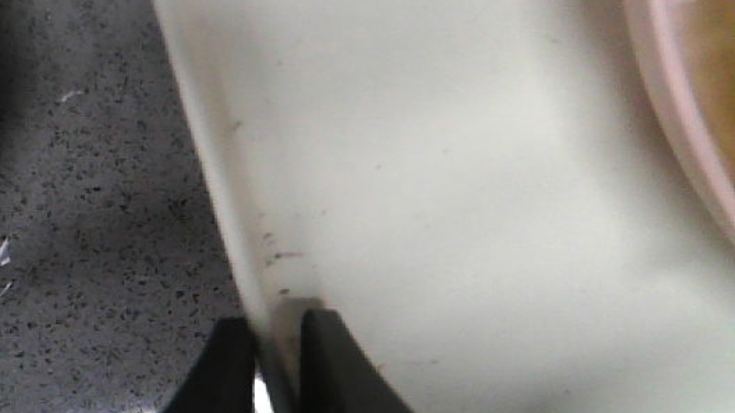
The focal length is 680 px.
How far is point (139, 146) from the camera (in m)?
0.269
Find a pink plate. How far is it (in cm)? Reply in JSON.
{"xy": [680, 92], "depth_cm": 11.6}
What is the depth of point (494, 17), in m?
0.120
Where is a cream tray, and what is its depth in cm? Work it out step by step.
Location: (443, 162)
Endpoints: (233, 267), (663, 141)
Size in the image = √((663 − 233)² + (267 − 141)²) = 448 px
Real size ≈ 8.3 cm
Distance = focal length × real size / size in the image = 680 × 8.3 / 448 = 12.6 cm
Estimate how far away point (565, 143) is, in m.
0.126
